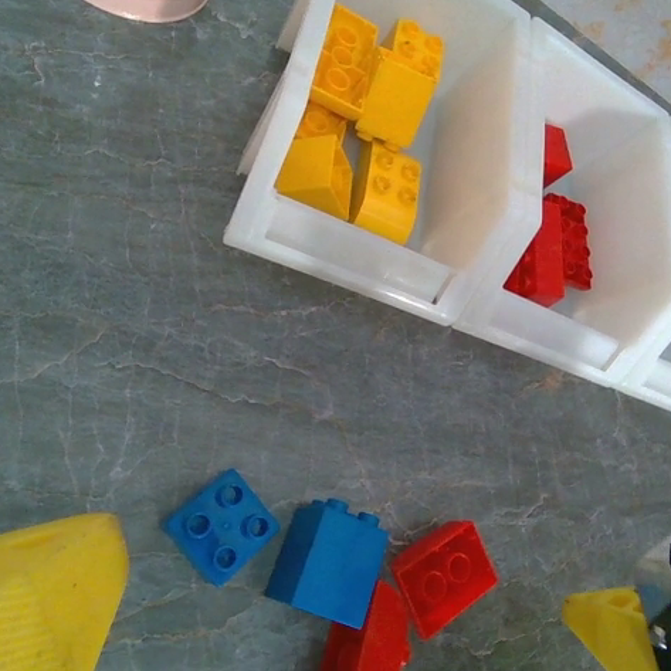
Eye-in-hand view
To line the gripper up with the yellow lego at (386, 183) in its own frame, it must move 1.4 cm up.
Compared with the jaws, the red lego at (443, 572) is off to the right.
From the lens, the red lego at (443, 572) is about 25.3 cm away.
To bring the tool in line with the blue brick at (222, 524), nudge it left.
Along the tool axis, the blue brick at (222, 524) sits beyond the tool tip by 9.0 cm.
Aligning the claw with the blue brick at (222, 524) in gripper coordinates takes 6.6 cm to the left and 8.7 cm down.
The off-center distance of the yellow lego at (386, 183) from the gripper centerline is 0.5 cm to the left.
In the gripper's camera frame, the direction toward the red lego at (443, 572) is down.
